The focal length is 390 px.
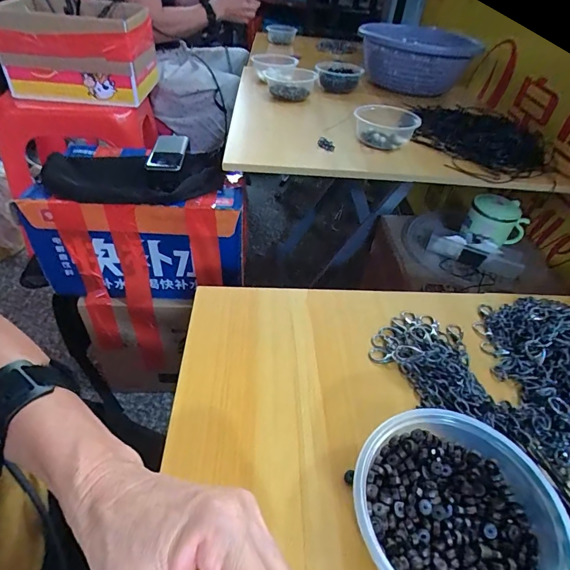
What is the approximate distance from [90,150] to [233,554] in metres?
0.708

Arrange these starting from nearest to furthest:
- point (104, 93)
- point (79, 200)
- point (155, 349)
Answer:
point (79, 200) < point (155, 349) < point (104, 93)

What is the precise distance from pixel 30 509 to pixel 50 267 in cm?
43.8

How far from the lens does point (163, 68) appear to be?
3.603 ft

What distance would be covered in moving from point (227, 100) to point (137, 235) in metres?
0.700

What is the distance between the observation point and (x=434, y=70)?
82.2 centimetres

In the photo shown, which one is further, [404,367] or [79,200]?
[79,200]

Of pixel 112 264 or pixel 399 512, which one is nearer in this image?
pixel 399 512

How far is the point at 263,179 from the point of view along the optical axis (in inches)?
55.38

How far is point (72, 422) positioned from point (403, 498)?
8.05 inches

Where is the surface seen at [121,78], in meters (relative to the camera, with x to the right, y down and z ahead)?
(-0.357, -0.449, 0.840)

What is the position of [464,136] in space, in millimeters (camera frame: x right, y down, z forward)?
(316, -261, 678)

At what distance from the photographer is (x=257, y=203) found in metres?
1.402

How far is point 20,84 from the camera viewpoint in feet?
2.834

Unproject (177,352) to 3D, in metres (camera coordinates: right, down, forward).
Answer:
(-0.218, 0.138, 0.781)

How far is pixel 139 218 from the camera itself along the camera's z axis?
1.930 ft

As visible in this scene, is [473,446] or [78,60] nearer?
[473,446]

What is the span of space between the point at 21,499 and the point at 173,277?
420 mm

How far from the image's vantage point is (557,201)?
2.172 feet

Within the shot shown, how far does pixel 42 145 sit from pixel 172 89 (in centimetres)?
39.7

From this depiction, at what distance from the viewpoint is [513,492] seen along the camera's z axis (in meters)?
0.230

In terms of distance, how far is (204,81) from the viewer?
1.152 meters

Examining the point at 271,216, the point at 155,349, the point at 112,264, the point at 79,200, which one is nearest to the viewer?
the point at 79,200
